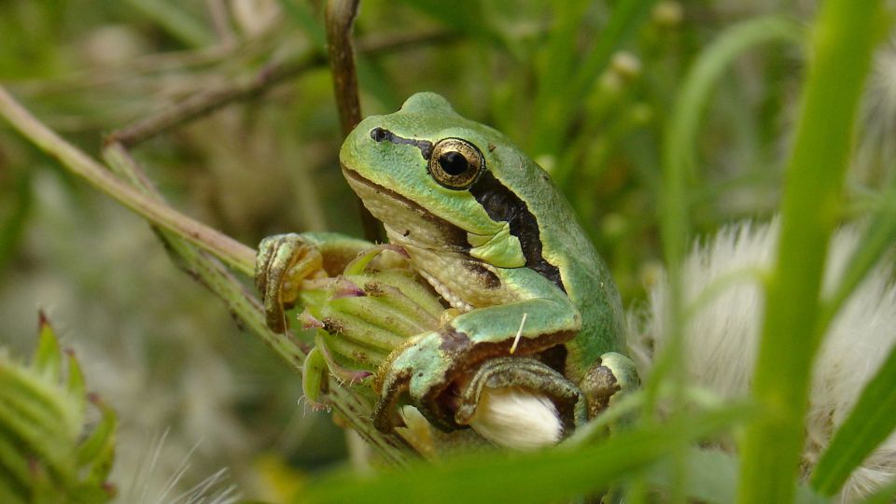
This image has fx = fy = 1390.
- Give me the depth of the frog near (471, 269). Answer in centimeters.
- 14.6cm
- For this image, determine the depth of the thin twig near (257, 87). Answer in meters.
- 0.186m
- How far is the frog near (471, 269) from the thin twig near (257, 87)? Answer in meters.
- 0.055m
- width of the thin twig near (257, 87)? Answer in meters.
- 0.003m
